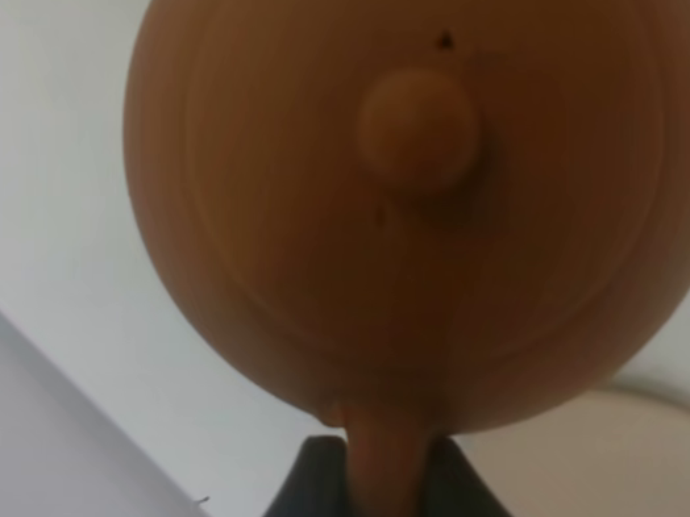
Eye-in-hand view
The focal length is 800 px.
If I'm looking through this camera, how far away is the spot at pixel x=5, y=123? (Unit: inches) Tell me briefly.
Approximately 9.6 inches.

Check which of the spot at pixel x=90, y=228 and the spot at pixel x=107, y=30 is farther from the camera. Answer in a sentence.
The farther one is the spot at pixel x=90, y=228.

I'm wondering how far the spot at pixel x=107, y=30 is from the spot at pixel x=5, y=123. (Unit: inches) Answer in a sentence.
It's about 2.1 inches.

How far is the spot at pixel x=124, y=321 located from the spot at pixel x=84, y=161? (Unit: inches) Tell me briefly.
Around 2.3 inches.

Which object has the greater depth, the spot at pixel x=84, y=161 or the spot at pixel x=3, y=342? Answer in a sentence.
The spot at pixel x=3, y=342 is more distant.

